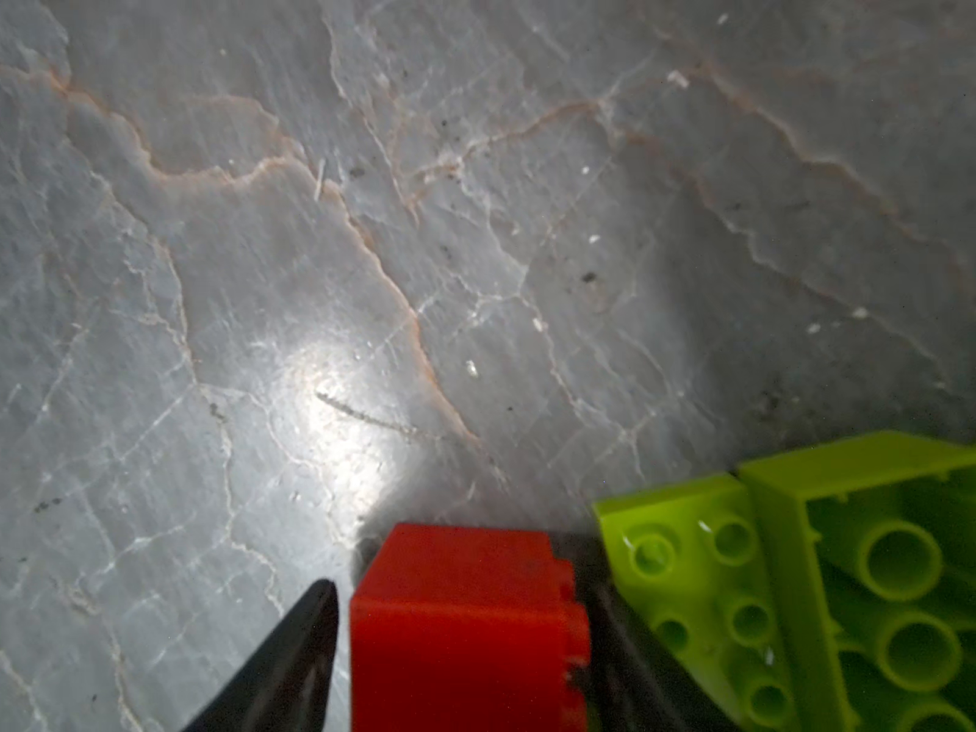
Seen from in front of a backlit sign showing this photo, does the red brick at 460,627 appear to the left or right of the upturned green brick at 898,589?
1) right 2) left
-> 2
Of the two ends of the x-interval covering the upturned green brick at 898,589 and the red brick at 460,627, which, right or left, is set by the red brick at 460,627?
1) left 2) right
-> 1
